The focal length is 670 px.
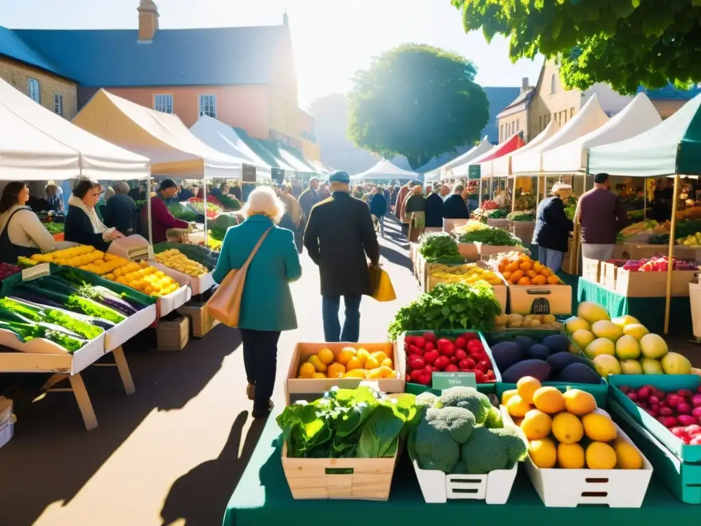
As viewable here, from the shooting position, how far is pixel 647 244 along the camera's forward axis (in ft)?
36.2

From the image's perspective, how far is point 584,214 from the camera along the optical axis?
9789 millimetres

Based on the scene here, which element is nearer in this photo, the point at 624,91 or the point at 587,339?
the point at 587,339

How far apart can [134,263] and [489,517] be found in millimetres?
5930

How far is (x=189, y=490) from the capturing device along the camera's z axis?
4137 millimetres

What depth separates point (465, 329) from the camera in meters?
4.85

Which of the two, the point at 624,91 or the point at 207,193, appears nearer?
the point at 624,91

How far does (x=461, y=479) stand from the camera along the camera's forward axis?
8.76 feet

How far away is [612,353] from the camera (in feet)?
14.3

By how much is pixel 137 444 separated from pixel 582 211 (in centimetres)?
727

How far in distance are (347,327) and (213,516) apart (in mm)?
2910

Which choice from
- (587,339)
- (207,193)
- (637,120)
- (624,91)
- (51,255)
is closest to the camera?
(587,339)

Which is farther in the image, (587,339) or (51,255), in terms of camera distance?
(51,255)

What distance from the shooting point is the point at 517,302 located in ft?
22.4

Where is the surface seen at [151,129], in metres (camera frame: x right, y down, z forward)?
(-3.25, -2.17, 11.01)

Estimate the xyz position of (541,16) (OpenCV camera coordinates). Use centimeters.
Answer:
(143, -185, 505)

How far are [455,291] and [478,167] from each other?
14.4 meters

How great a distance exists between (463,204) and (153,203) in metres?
7.60

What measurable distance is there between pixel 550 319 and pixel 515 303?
37.6 inches

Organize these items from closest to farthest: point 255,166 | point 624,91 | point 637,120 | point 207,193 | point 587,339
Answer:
point 587,339
point 624,91
point 637,120
point 255,166
point 207,193

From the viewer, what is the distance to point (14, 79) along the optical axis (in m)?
31.1

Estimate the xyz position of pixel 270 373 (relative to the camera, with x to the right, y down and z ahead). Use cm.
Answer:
(-64, 88, 536)

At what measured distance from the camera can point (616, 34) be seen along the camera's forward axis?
5.61m
